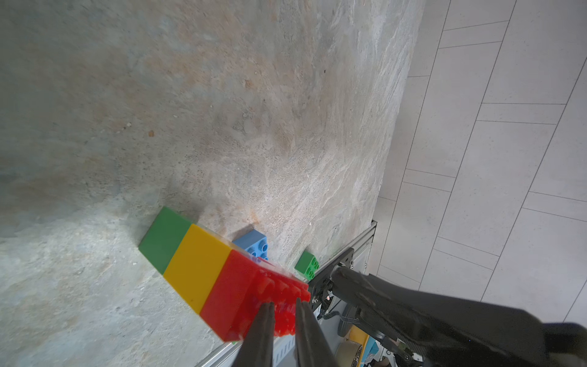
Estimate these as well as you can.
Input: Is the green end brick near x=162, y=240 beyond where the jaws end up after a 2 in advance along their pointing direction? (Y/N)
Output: N
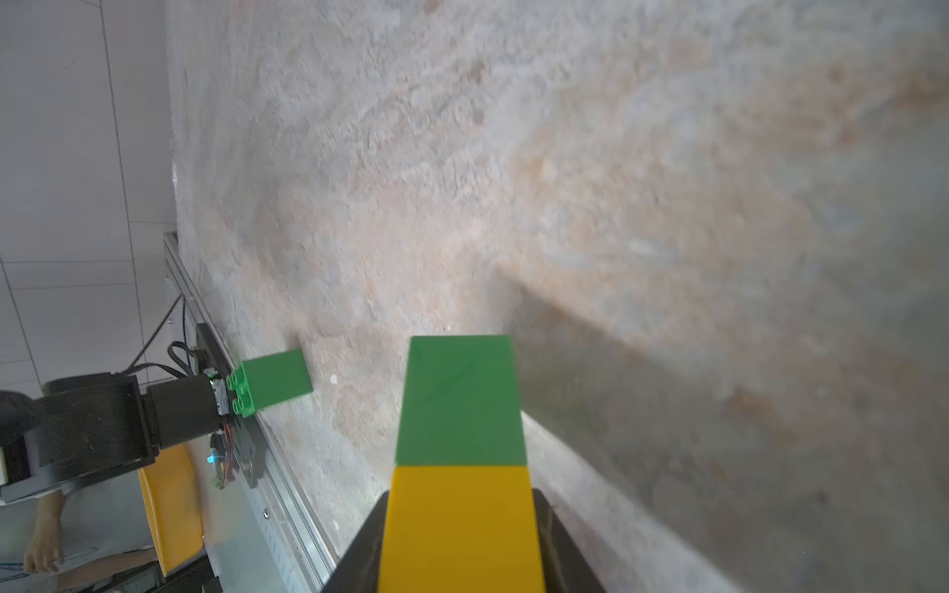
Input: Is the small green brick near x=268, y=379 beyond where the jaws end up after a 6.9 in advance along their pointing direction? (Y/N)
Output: N
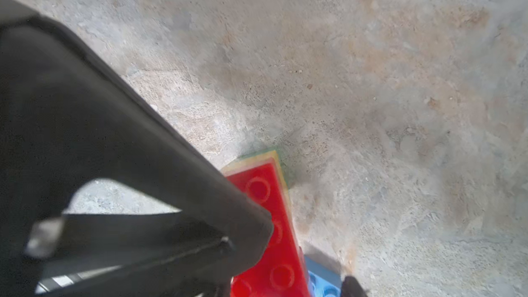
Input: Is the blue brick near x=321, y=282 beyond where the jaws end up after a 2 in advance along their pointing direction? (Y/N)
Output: Y
